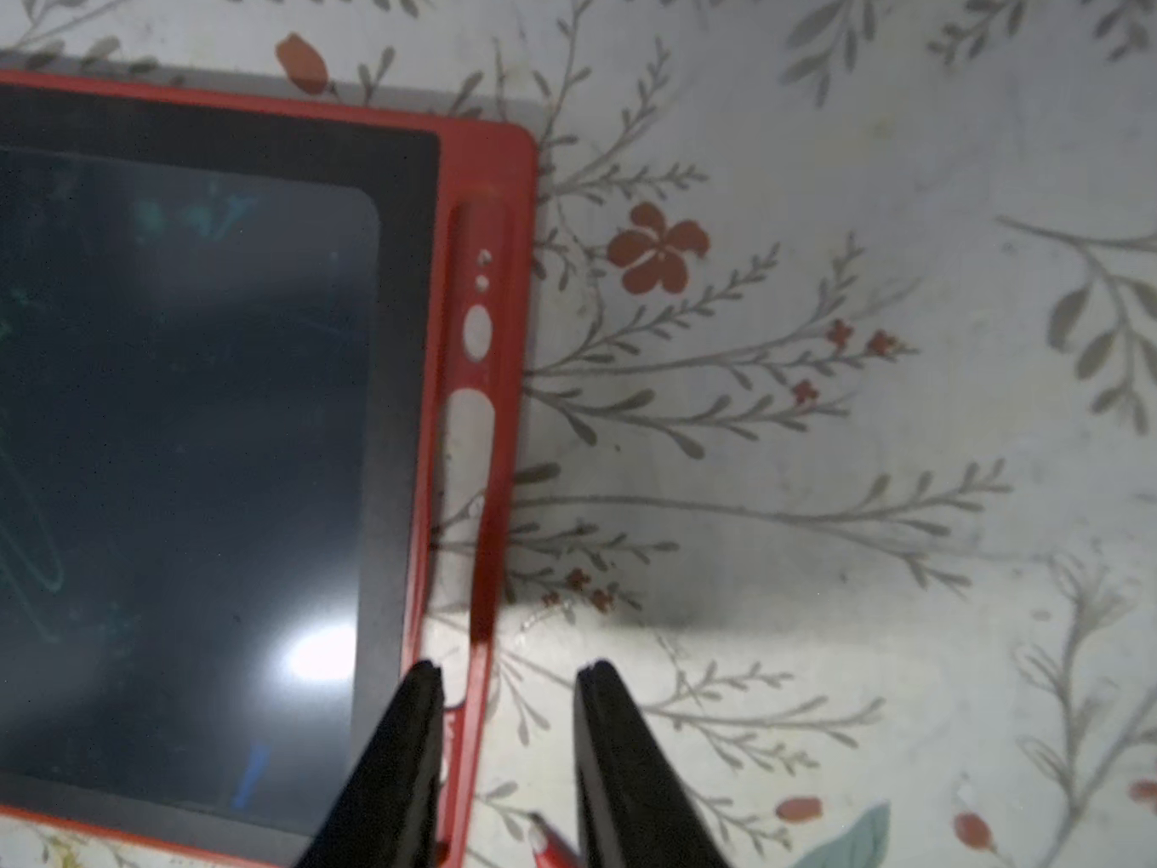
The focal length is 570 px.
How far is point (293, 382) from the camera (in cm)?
10.0
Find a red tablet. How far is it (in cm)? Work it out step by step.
Location: (114, 322)
Endpoints: (60, 821), (137, 86)
Apparent size = sqrt((137 - 60)**2 + (821 - 86)**2) = 739 px
Real size ~ 14.3 cm
Distance = focal length * real size / apparent size = 570 * 14.3 / 739 = 11.0 cm
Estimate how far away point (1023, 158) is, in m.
0.084
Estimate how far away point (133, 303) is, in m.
0.100
